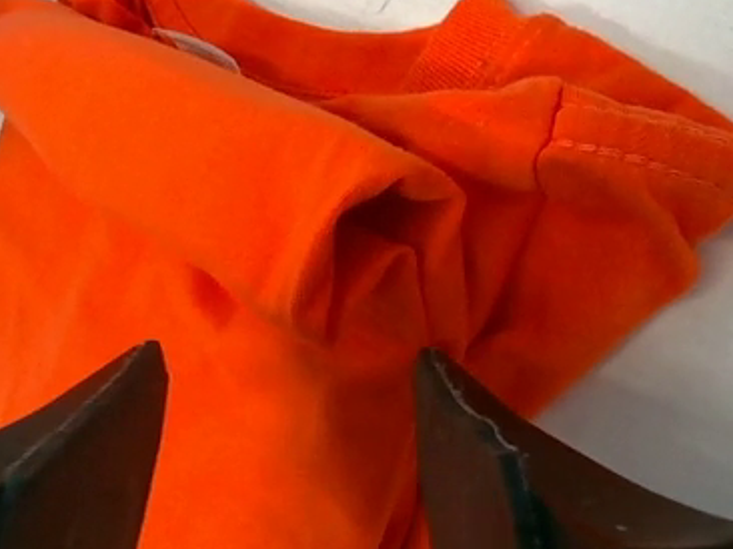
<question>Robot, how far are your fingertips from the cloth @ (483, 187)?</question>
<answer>approx. 5.0 centimetres</answer>
